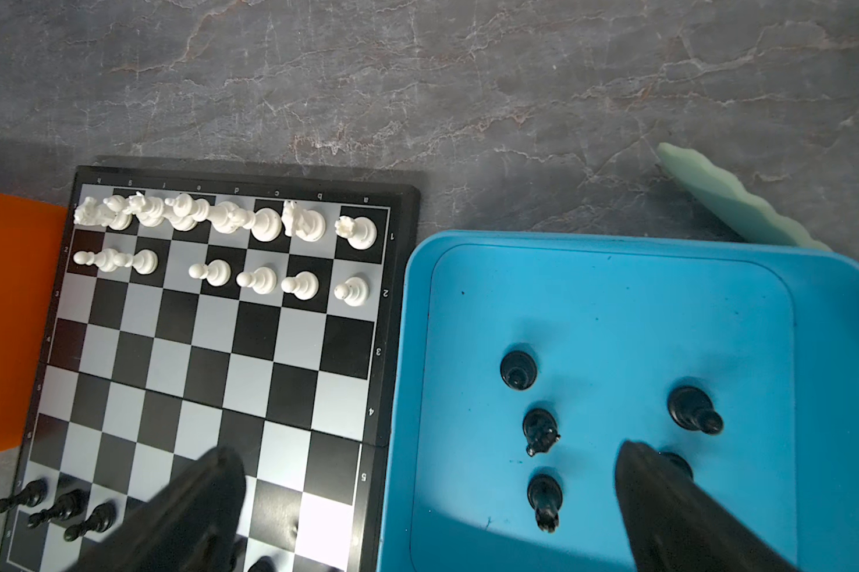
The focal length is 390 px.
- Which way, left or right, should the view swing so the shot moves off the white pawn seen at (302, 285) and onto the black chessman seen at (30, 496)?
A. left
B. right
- A
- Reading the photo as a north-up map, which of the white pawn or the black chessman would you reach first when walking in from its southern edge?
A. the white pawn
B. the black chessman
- B
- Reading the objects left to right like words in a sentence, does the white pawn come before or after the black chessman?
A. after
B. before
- A
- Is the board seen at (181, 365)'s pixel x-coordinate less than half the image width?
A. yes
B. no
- A
